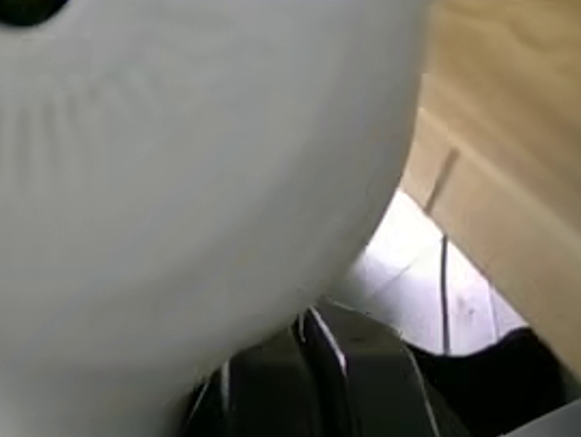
**Depth to point (298,278), please. Tell me briefly.**
Estimated at 5.9 cm.

**How far from the camera would you say point (196,82) is? Answer in a sentence.**
It's roughly 5.6 cm from the lens.

**What is the depth value of point (246,379)? Answer in a sentence.**
The depth is 7.1 cm.

**Is point (386,147) nearer than 7.6 cm to the camera or not? (Y/N)**
Y.

